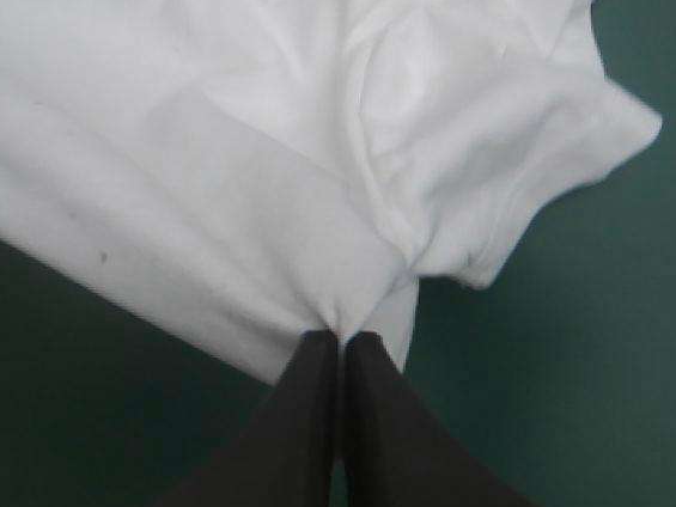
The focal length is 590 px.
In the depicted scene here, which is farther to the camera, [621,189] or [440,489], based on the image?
[621,189]

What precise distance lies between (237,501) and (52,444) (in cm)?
25.2

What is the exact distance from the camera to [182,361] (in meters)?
0.260

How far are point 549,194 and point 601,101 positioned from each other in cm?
3.9

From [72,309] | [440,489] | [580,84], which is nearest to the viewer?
[440,489]

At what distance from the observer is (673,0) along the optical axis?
226 millimetres

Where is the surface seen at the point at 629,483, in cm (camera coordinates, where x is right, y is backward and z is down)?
(10.8, -22.6, 8.5)

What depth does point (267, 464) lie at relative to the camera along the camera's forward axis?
7.5cm

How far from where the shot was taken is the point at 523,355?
235 millimetres

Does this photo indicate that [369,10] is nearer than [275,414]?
No

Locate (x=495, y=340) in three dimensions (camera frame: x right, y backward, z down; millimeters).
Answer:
(62, -237, 34)

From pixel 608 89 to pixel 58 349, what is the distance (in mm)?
261

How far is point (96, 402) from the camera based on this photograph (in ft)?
0.899

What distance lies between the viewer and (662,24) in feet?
0.743

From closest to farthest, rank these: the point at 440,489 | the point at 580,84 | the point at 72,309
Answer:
the point at 440,489, the point at 580,84, the point at 72,309

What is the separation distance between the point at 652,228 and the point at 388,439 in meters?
0.186

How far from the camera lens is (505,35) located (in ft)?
0.743

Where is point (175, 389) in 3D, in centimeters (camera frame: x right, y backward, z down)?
(-7.1, -26.2, 5.9)

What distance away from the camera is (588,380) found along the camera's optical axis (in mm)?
230

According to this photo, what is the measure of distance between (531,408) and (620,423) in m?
0.031

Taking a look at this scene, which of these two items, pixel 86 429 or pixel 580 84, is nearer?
pixel 580 84

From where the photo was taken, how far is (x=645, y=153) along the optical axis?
22.7 cm

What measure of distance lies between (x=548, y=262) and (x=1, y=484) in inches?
10.39
